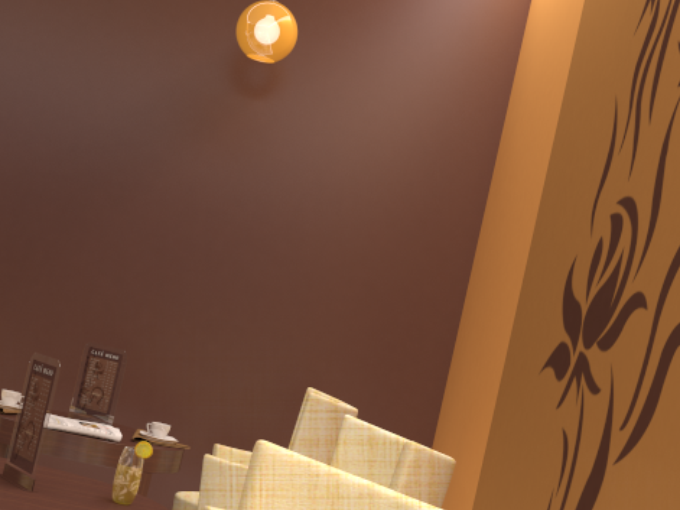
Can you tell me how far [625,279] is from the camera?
3.68 m

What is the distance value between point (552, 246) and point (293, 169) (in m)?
2.22

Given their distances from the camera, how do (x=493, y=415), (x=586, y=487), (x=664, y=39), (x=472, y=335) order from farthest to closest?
1. (x=472, y=335)
2. (x=493, y=415)
3. (x=664, y=39)
4. (x=586, y=487)

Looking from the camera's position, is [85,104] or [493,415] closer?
[493,415]

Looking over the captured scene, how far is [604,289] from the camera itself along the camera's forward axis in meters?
3.90

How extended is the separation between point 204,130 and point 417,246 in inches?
50.2

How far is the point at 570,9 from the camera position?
5.63 metres

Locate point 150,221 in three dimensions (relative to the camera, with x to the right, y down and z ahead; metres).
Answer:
(-0.99, -0.17, 6.66)

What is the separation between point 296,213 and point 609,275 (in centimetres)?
306

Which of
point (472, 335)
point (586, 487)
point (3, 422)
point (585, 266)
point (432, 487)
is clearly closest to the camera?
point (432, 487)

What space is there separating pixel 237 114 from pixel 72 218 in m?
1.02

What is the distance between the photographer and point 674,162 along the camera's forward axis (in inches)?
137

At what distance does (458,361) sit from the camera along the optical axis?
6.50 m

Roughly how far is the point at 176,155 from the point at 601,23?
2.59 meters

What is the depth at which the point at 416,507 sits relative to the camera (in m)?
1.96

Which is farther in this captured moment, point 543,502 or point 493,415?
point 493,415

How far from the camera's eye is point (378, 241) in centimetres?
677

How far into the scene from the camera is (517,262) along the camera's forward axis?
5483 mm

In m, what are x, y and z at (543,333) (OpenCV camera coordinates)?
(0.73, 0.28, 4.62)

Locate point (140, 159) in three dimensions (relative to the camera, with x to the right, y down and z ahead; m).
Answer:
(-1.04, -0.50, 6.66)

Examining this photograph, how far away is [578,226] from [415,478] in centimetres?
162

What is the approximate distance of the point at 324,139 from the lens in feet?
22.2
